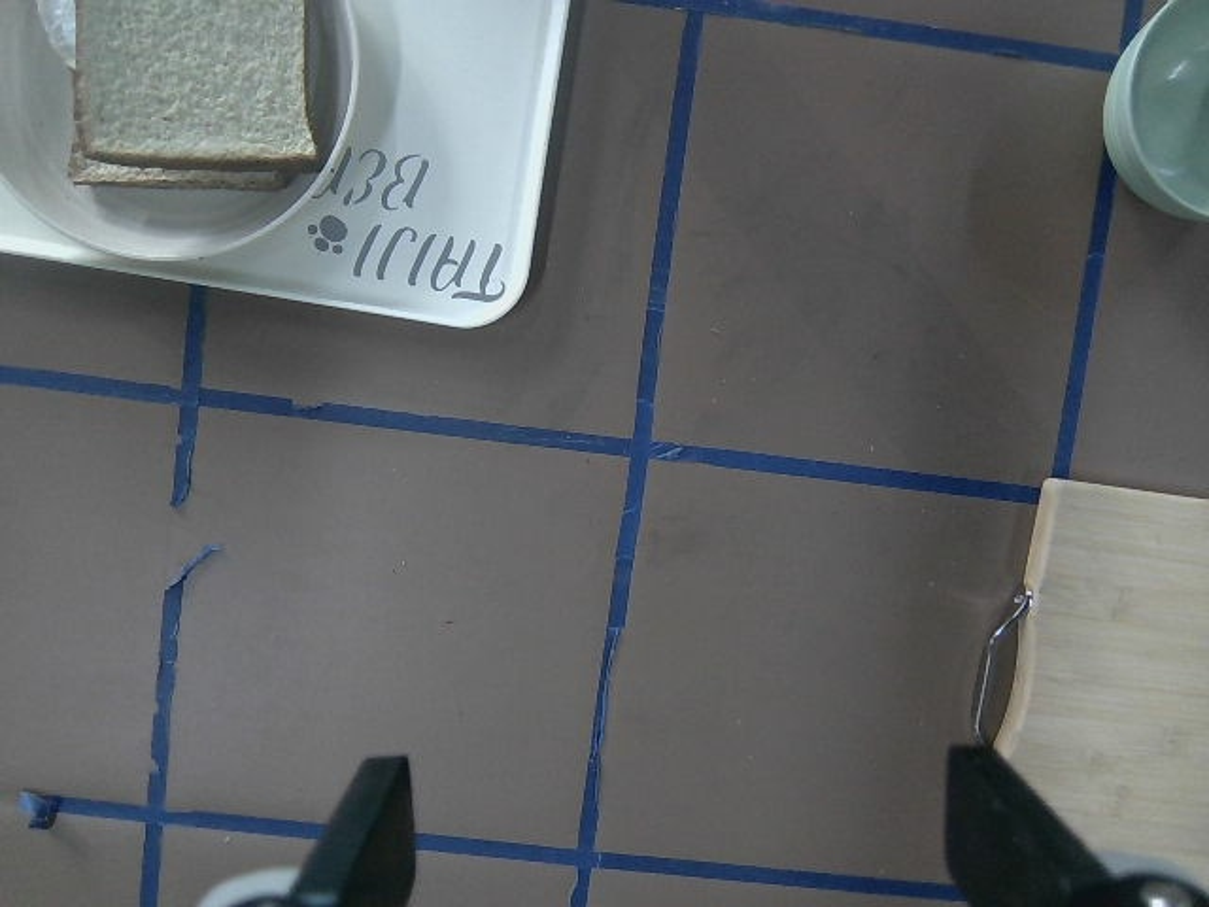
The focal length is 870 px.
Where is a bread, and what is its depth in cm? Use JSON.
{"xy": [191, 84], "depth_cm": 41.4}
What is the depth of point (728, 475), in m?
0.48
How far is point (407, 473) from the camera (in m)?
0.48
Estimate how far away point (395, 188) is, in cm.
46.3
